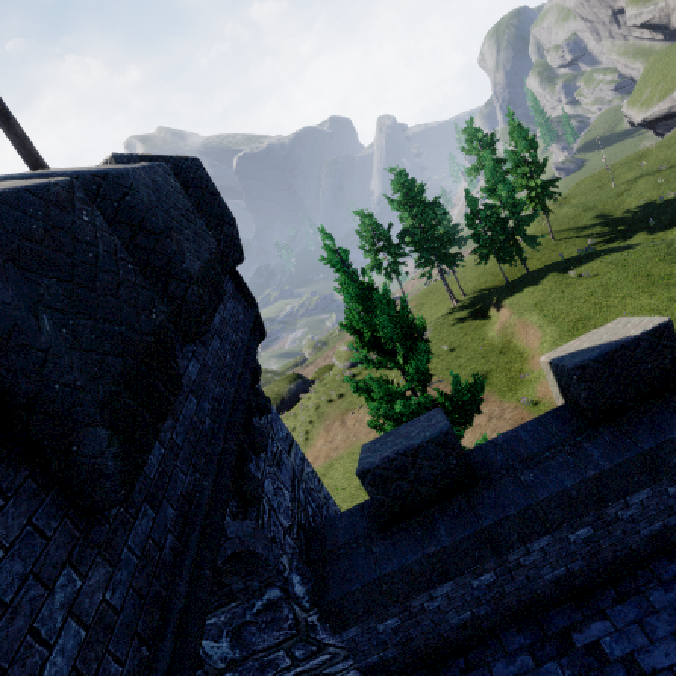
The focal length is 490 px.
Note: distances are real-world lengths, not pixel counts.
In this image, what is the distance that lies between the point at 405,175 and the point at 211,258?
35.8 meters

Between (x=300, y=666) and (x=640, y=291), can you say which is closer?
(x=300, y=666)

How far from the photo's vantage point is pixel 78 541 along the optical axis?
2.80 metres

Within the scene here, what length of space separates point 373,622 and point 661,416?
14.4 feet

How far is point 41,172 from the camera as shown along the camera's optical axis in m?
4.78

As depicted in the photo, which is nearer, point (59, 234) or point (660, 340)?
point (59, 234)

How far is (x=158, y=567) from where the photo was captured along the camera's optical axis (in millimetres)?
3321

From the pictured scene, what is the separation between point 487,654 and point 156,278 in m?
6.15

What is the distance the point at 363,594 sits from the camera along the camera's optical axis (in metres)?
6.25

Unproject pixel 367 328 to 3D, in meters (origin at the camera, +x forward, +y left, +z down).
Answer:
(12.49, -0.78, -0.31)

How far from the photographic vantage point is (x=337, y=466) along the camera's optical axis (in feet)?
113

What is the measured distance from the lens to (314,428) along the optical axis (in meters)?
40.3

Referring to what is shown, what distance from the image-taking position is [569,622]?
6.35 metres

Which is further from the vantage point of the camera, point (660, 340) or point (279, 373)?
point (279, 373)

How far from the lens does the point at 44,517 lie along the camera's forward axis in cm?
266

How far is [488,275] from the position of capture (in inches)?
1832

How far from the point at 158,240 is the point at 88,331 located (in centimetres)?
223

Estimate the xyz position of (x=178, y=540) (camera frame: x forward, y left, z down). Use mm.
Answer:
(3642, 1132, 1415)

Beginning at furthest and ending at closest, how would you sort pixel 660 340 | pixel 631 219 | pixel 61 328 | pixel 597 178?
pixel 597 178, pixel 631 219, pixel 660 340, pixel 61 328

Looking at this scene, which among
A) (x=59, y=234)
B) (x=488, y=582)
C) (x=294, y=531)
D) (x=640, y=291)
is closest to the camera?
(x=59, y=234)

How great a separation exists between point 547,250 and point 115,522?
47.8m

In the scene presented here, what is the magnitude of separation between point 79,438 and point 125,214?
8.80 feet

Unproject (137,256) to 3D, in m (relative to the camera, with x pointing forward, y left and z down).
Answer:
(4.81, 1.99, -0.83)
